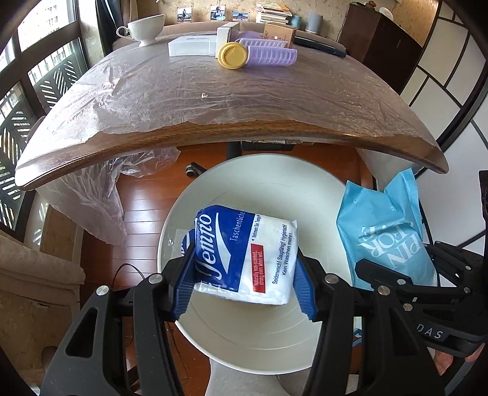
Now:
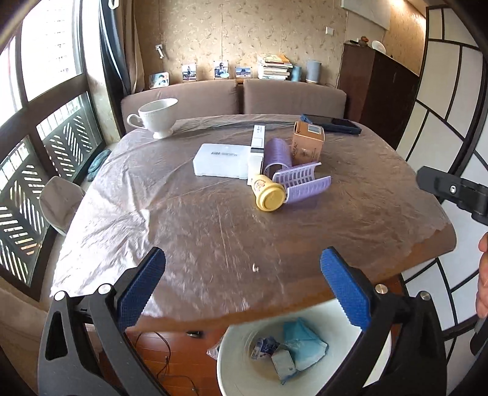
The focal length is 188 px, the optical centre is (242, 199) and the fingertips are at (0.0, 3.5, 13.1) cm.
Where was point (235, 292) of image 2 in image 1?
[178, 112]
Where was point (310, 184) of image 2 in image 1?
[274, 49]
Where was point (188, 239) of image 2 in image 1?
[147, 87]
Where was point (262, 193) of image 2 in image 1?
[223, 47]
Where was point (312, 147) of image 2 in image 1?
[282, 35]
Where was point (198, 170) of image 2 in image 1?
[172, 52]
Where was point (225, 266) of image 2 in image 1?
[174, 97]
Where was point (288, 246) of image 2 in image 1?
[244, 88]
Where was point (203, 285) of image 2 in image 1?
[148, 110]
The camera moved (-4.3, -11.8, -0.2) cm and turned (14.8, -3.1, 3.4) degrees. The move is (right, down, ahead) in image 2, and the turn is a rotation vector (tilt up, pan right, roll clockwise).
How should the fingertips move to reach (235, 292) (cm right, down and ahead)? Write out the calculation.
Same point in image 1: (178, 112)
Lens distortion: too large to triangulate
Estimated depth ≈ 15.7 cm
Right of the camera ≈ -0.6 cm
Down from the camera ≈ 8.6 cm
From the fingertips = (right, down, depth) - fingertips = (-0.6, 8.6, 15.7) - (0.0, 3.5, 13.1) = (-0.6, 5.1, 2.6) cm
Between the fingers? no
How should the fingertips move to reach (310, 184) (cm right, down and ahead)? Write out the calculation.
Same point in image 1: (274, 49)
Lens distortion: too large to triangulate
Estimated depth ≈ 21.6 cm
Right of the camera ≈ 8.3 cm
Down from the camera ≈ -1.8 cm
From the fingertips = (right, down, depth) - fingertips = (8.3, -1.8, 21.6) - (0.0, 3.5, 13.1) = (8.3, -5.3, 8.5) cm
Between the fingers? no
